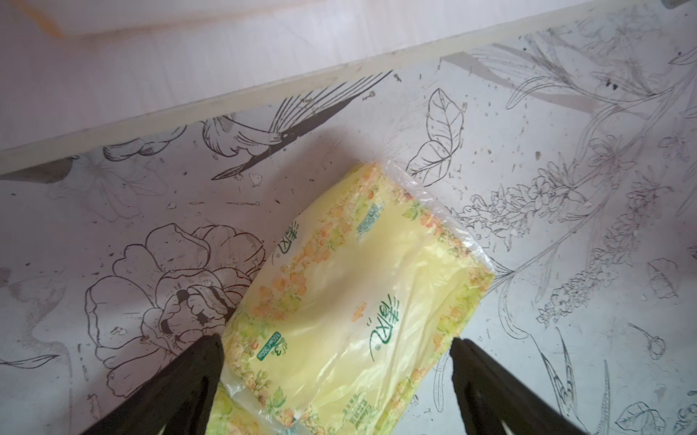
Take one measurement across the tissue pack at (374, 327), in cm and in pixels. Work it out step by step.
True size ~ 10.2 cm
Endpoints: (272, 255), (431, 368)
Size in the image = sqrt((431 - 272)**2 + (368 - 255)**2) = 195 px
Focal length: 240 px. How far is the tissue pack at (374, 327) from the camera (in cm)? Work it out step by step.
Distance = focal length * true size / size in the image = 240 * 10.2 / 195 = 12.6 cm
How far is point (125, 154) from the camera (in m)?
0.130
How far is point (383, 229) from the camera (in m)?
0.123
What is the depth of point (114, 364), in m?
0.134
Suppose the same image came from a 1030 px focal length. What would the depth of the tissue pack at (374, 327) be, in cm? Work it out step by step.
Distance = focal length * true size / size in the image = 1030 * 10.2 / 195 = 53.9 cm
